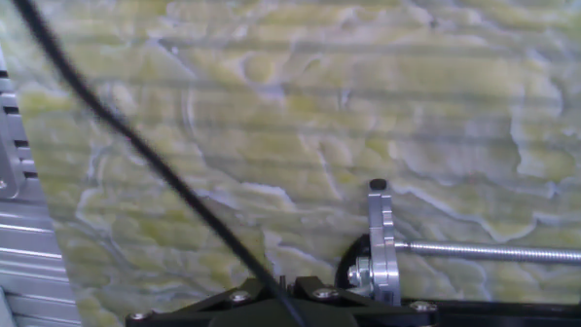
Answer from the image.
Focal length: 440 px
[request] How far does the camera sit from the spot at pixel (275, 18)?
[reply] From the viewpoint of this photo, the spot at pixel (275, 18) is 39.3 centimetres away.
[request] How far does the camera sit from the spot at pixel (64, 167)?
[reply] From the viewpoint of this photo, the spot at pixel (64, 167) is 50.1 centimetres away.
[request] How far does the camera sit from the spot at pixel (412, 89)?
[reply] From the viewpoint of this photo, the spot at pixel (412, 89) is 39.6 centimetres away.
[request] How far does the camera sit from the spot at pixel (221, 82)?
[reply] From the viewpoint of this photo, the spot at pixel (221, 82) is 42.6 centimetres away.
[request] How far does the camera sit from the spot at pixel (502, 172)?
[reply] From the viewpoint of this photo, the spot at pixel (502, 172) is 41.2 centimetres away.
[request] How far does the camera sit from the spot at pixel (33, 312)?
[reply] From the viewpoint of this photo, the spot at pixel (33, 312) is 61.5 centimetres away.
